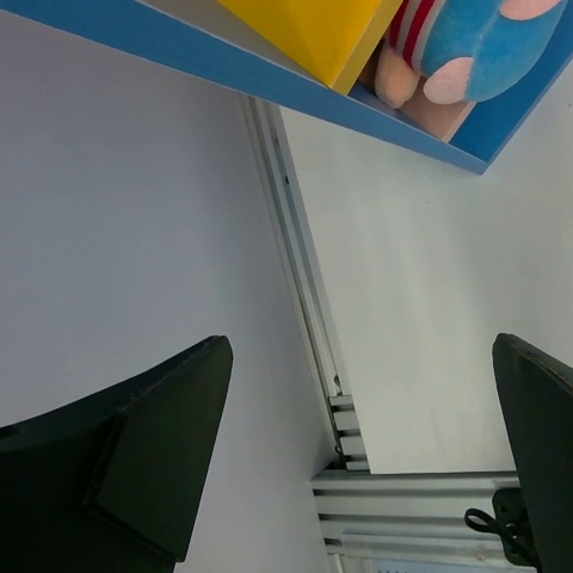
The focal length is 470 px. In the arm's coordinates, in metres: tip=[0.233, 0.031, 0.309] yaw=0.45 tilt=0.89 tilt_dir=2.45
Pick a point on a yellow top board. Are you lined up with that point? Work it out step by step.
Yellow top board: at (331, 36)
Going straight down, the gripper lands at: (519, 283)
Offset right in the picture ~ -0.020 m
Offset up in the picture ~ 0.106 m
Picture right, in the arm's axes = (cos(yaw), sin(yaw)) = (cos(0.45), sin(0.45)) = (0.900, 0.435)
Picture up, in the arm's axes = (-sin(yaw), cos(yaw)) = (-0.435, 0.900)
Move = offset right * picture right + offset up * picture up = -0.020 * (0.900, 0.435) + 0.106 * (-0.435, 0.900) = (-0.064, 0.087) m
New position = tip + move = (0.233, 0.031) + (-0.064, 0.087) = (0.169, 0.118) m
Length of the move = sqrt((-0.064)**2 + 0.087**2) = 0.108 m
Lined up (within 0.02 m)? 0.108 >= 0.02, so no
